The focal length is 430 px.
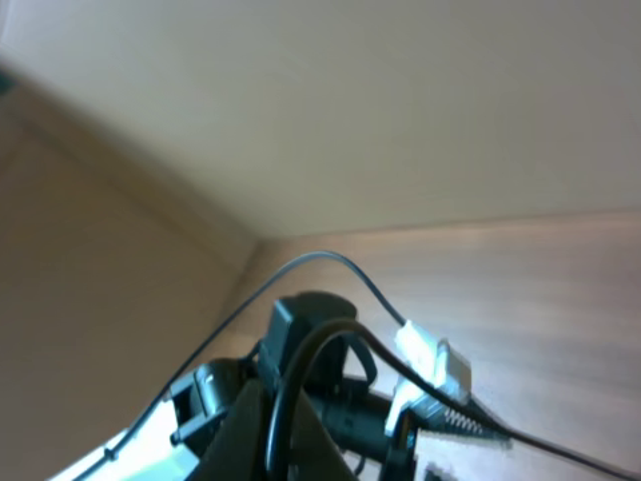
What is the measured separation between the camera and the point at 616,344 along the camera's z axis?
0.525 metres

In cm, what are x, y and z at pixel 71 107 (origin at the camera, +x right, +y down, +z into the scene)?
(-56.4, -30.2, 92.2)

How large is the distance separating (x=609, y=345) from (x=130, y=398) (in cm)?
93.9

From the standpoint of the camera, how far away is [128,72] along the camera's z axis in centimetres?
72.8

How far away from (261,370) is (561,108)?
42.2 centimetres

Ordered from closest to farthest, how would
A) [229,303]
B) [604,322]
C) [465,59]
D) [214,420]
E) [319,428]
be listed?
[319,428] < [214,420] < [465,59] < [604,322] < [229,303]

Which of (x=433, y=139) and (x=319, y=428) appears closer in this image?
(x=319, y=428)

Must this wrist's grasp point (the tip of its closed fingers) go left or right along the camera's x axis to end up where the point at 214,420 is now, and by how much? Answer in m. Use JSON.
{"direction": "left", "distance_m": 0.071}

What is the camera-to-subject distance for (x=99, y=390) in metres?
0.941

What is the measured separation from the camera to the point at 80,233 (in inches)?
37.00

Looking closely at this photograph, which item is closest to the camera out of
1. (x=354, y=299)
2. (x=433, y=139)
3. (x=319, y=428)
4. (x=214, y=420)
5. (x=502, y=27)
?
(x=319, y=428)

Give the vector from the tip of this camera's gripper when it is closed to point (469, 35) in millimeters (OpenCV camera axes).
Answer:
(161, -244, 362)

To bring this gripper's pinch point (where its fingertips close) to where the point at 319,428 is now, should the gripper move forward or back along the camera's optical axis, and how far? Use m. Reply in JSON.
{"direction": "back", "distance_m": 0.025}

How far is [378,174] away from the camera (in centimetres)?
73.5

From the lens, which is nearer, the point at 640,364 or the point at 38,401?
the point at 640,364

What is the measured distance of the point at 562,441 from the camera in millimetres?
505

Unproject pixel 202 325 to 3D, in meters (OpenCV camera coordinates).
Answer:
(-0.314, 0.224, 1.120)

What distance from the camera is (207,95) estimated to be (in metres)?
0.710

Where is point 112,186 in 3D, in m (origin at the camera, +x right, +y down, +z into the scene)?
(-0.499, -0.130, 0.993)

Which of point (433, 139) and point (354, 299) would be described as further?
point (354, 299)

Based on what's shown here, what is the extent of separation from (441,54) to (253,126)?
35.9 cm

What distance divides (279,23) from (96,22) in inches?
12.84

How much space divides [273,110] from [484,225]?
15.44 inches

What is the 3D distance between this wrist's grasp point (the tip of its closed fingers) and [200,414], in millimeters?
272

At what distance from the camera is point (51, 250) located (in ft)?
2.949

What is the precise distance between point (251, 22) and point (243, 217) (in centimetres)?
64.8

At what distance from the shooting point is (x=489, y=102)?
0.522m
